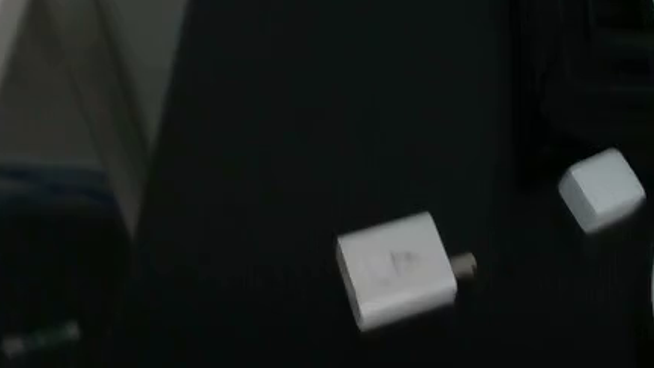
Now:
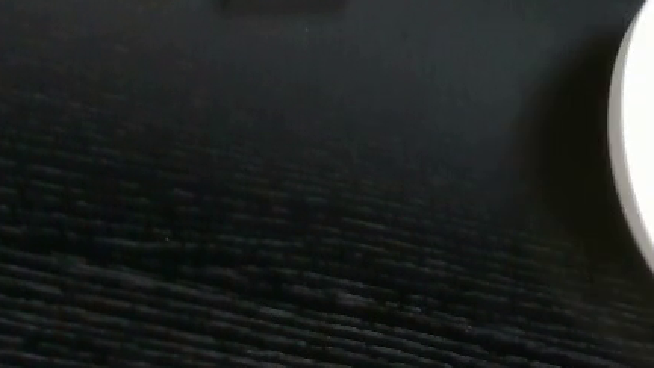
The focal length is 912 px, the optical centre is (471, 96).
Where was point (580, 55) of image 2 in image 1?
[641, 308]
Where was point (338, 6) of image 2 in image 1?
[441, 323]
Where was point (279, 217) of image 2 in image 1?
out of view
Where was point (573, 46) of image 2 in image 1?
[633, 302]
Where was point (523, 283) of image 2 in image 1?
out of view
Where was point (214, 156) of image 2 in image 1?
out of view
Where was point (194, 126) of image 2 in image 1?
out of view
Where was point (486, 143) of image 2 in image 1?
out of view
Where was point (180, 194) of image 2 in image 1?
out of view
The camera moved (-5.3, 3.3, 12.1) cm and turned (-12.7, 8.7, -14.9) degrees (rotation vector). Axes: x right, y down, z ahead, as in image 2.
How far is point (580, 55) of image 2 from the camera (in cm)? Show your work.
Match in image 1: (641, 308)
Lens distortion: small
With the camera's turn undone = (641, 308) rotated by (12.7, -8.7, 14.9) degrees = (467, 120)
Parallax in x = 467 - 580 = -113 px
Pixels from centre = 467 - 471 = -4 px
Depth = (focal length × move right - pixels from centre × move ahead) / parallax = (912 × (-5.3) - (-4) × 12.1) / (-113) = (-4833.6 - (-48.4)) / (-113) = -4785.2 / (-113) = 42.3 cm
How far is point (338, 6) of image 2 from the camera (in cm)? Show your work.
Match in image 1: (441, 323)
Lens distortion: small
With the camera's turn undone = (441, 323) rotated by (12.7, -8.7, 14.9) degrees = (273, 88)
Parallax in y = 88 - 6 = 82 px
Pixels from centre = 88 - 96 = -8 px
Depth = (focal length × move down - pixels from centre × move ahead) / parallax = (912 × 3.3 - (-8) × 12.1) / 82 = (3009.6 - (-96.8)) / 82 = 3106.4 / 82 = 37.9 cm
